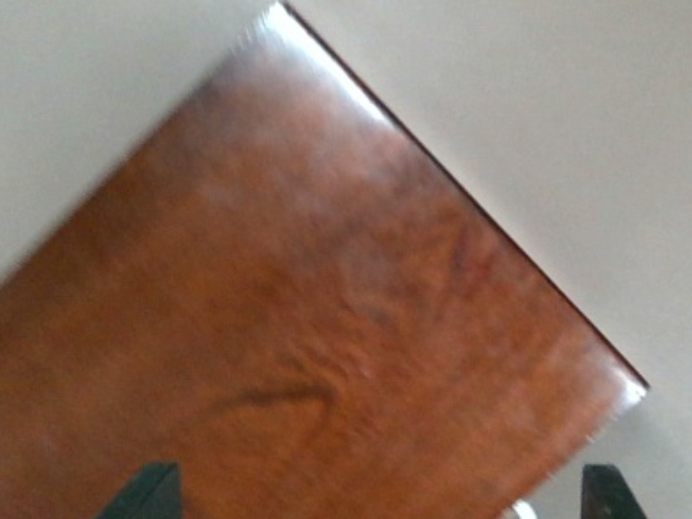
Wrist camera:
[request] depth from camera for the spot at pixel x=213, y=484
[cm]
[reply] Roughly 34.7 centimeters from the viewpoint.
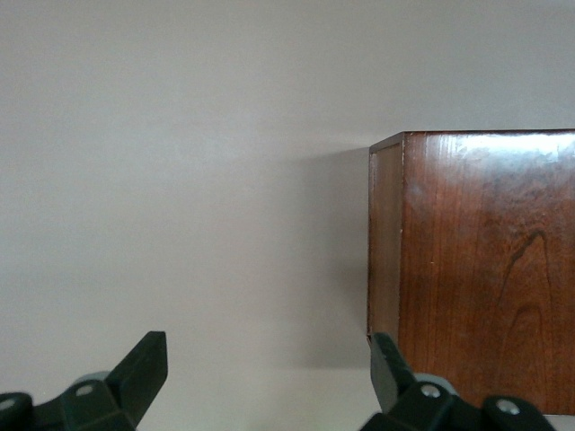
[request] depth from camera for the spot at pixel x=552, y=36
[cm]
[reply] Roughly 56.7 centimeters from the viewpoint.
